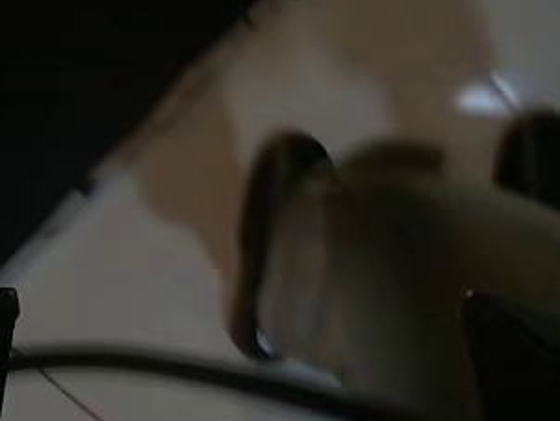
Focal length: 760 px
What's the depth to the spot at (x=516, y=43) (cm)? Answer in a sentence.
The spot at (x=516, y=43) sits about 67.0 centimeters away.
what is distance of the spot at (x=182, y=223) to the camera
[cm] Tell me briefly.
63.1 centimeters or so.
Depth estimate for the spot at (x=186, y=76), please. [cm] Tell me briefly.
Looks like 60.3 centimeters.
Estimate how far from the lens the spot at (x=112, y=256) is. [cm] Tell me briefly.
Close to 61.7 centimeters.
So how far is the spot at (x=186, y=76) from the spot at (x=212, y=208) (cm)? Tell me briefly.
Around 11.2 centimeters.
Compute the depth of the spot at (x=212, y=208) in camera coordinates. [cm] Tell me briefly.
Looks like 63.2 centimeters.
